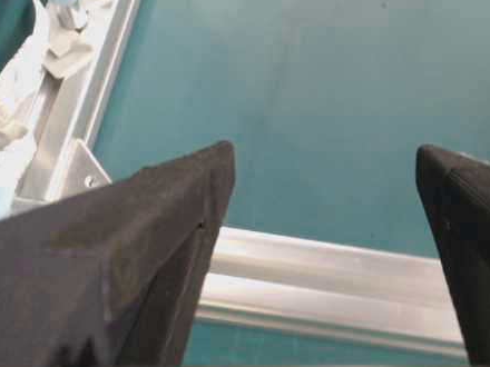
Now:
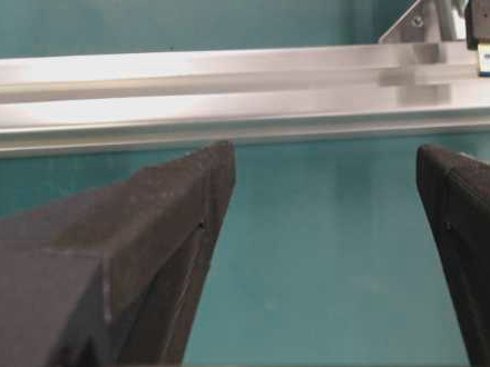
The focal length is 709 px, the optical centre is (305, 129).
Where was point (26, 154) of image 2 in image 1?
[218, 325]
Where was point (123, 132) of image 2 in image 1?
[321, 327]
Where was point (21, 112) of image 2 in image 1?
[228, 288]
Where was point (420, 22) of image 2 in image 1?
out of view
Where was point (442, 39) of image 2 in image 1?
out of view
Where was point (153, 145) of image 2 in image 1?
[345, 342]
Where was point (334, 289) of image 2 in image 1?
out of view
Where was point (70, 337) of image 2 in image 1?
on the gripper
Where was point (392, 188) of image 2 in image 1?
out of view
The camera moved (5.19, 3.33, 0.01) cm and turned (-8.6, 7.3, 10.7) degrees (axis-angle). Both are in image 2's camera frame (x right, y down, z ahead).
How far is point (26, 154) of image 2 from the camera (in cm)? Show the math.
Match in image 1: (218, 325)
Lens distortion: small
Corrected for the turn = (218, 325) rotated by (8.6, -7.3, -10.7) degrees = (157, 238)
Shift in x = 157 − 26 = 131 px
Pixels from centre = 157 − 305 = -148 px
Depth = (focal length × move right − pixels from centre × move ahead) ÷ shift = (709 × 5.19 − (-148) × 0.01) ÷ 131 = (3679.71 − (-1.48)) ÷ 131 = 3681.19 ÷ 131 = 28.1 cm
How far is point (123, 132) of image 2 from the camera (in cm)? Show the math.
Match in image 1: (321, 327)
Lens distortion: small
Corrected for the turn = (321, 327) rotated by (8.6, -7.3, -10.7) degrees = (257, 219)
Shift in x = 257 − 123 = 134 px
Pixels from centre = 257 − 305 = -48 px
Depth = (focal length × move right − pixels from centre × move ahead) ÷ shift = (709 × 5.19 − (-48) × 0.01) ÷ 134 = (3679.71 − (-0.48)) ÷ 134 = 3680.19 ÷ 134 = 27.5 cm
